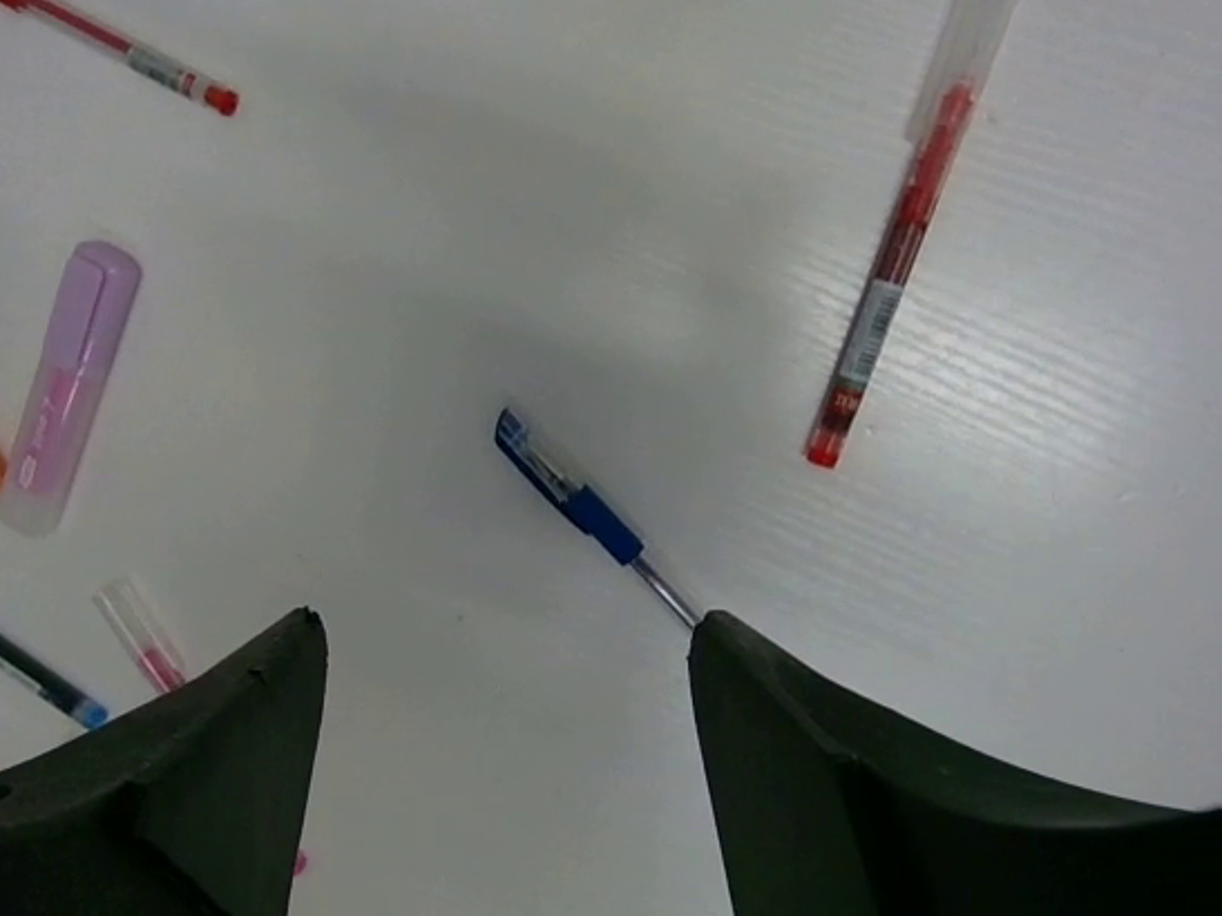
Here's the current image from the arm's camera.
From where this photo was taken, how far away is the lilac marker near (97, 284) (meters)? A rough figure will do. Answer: I'd estimate 0.30 meters.
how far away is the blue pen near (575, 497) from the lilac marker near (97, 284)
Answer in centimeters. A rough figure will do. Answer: Around 18 centimeters.
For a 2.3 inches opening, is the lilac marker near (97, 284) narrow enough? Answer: yes
